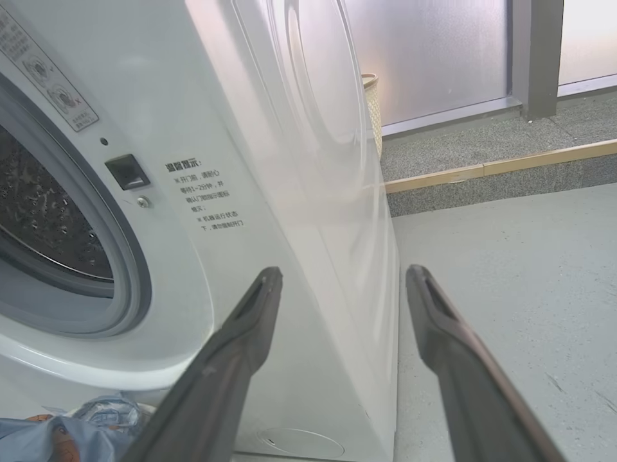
1. Which is closest to the camera between the point at (6, 380) and the point at (424, 158)?
The point at (6, 380) is nearer the lens.
2. what is distance between the point at (494, 230) and the point at (529, 224)
I need it in inches.
3.0 in or so.
3. How far away does the point at (517, 284) sit from the point where this was shot? I need it in inches.
Its depth is about 21.7 in.
4. Has the point at (494, 230) got more than 10 in of space between it and the camera?
yes
5. Say which is more distant from the camera: the point at (473, 419) or the point at (139, 364).
The point at (139, 364).
6. What's the as-the-crow-flies distance from the point at (473, 419) to the point at (517, 284)? I need it in inches.
23.9 in
